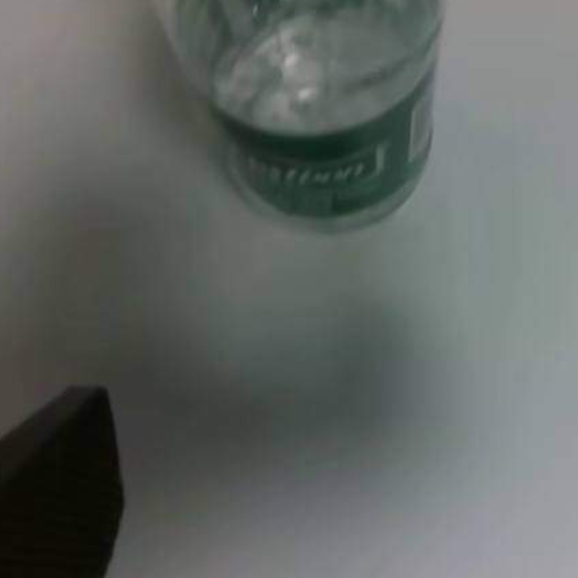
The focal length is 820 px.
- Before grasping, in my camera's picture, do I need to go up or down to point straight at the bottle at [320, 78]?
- Up.
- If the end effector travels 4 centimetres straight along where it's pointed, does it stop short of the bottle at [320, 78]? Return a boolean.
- True
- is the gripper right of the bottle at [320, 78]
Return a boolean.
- True
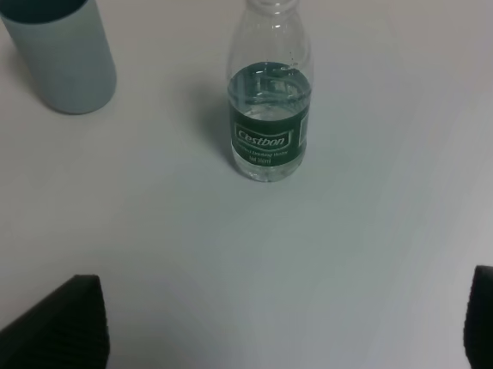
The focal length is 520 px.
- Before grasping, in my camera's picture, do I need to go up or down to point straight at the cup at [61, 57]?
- Up.
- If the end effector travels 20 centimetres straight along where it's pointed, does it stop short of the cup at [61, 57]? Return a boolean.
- True
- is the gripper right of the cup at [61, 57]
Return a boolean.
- True
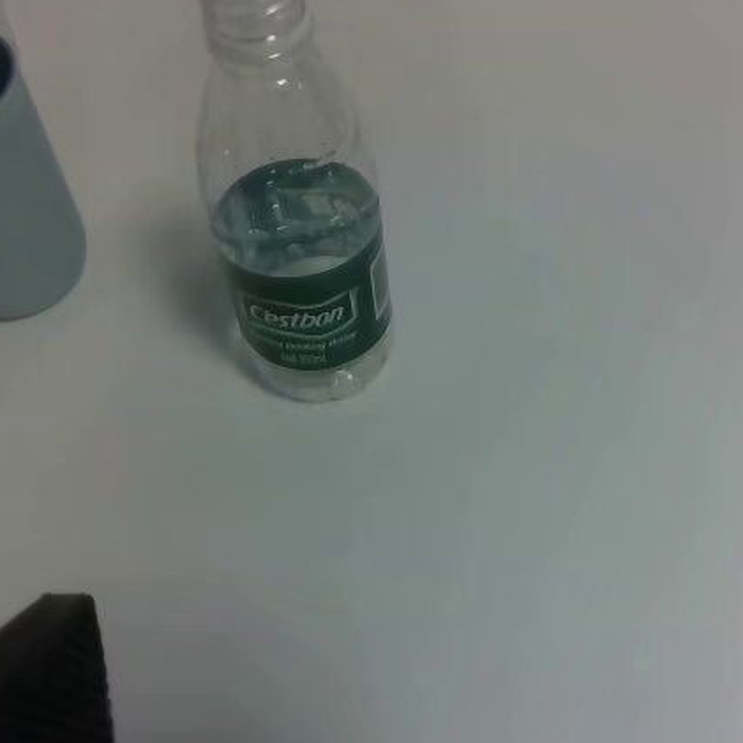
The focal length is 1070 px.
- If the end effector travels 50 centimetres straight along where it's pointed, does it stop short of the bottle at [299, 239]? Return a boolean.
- False
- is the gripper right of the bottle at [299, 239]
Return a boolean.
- True
